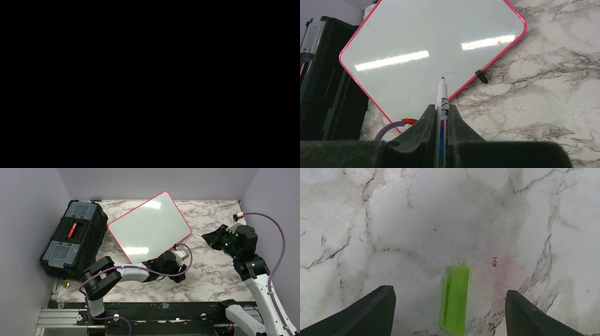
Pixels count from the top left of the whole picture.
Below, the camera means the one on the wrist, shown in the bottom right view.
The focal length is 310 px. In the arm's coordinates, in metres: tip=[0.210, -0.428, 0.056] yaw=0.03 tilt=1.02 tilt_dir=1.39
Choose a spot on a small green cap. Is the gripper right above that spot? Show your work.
Small green cap: pixel (456, 299)
Going straight down, the gripper lands at: (427, 297)
Offset right in the picture ~ 0.015 m
Offset up in the picture ~ -0.001 m
Picture right, in the arm's axes = (cos(yaw), sin(yaw)) = (cos(0.03), sin(0.03)) = (1.000, 0.030)
Picture up, in the arm's axes = (-sin(yaw), cos(yaw)) = (-0.030, 1.000)
Move = offset right * picture right + offset up * picture up = 0.015 * (1.000, 0.030) + (-0.001) * (-0.030, 1.000) = (0.015, -0.001) m
New position = tip + move = (0.210, -0.428) + (0.015, -0.001) = (0.225, -0.429) m
Length of the move = sqrt(0.015**2 + (-0.001)**2) = 0.015 m
Lined up (within 0.02 m)? 0.015 < 0.02, so yes
